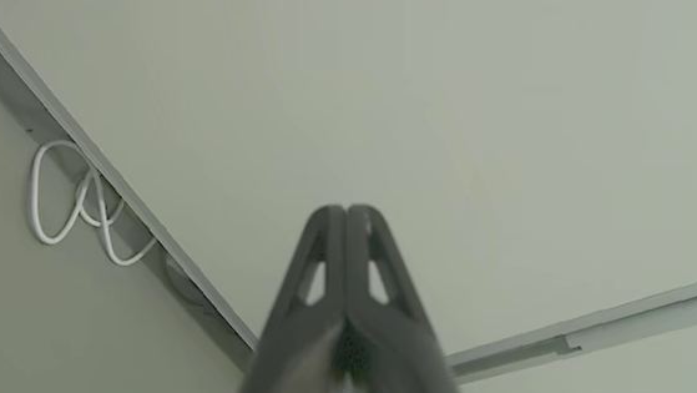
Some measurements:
| depth of the point at (538, 251) (cm) | 79.6 |
| camera depth of the point at (62, 356) (cm) | 69.2 |
| the point at (417, 119) camera depth (cm) | 69.8 |
| depth at the point at (460, 35) (cm) | 63.8 |
| the point at (31, 272) depth value (cm) | 69.5 |
